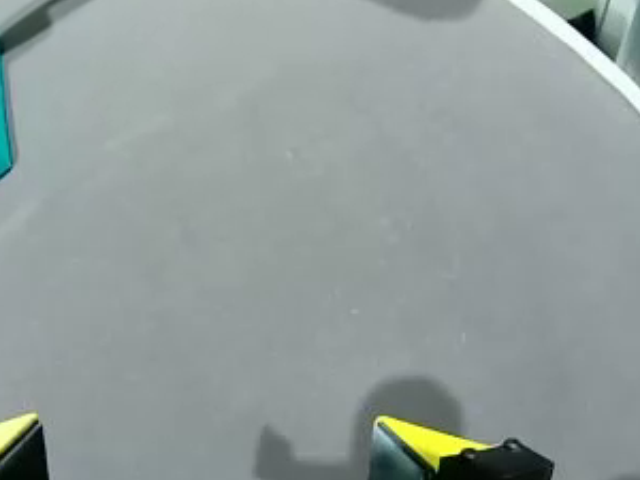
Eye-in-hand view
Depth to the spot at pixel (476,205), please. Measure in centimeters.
35.1 cm.

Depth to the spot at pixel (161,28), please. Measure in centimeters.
49.6 cm.

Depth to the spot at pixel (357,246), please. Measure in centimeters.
34.5 cm.

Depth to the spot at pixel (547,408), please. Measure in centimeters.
27.8 cm.

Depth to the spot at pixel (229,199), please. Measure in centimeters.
37.4 cm.

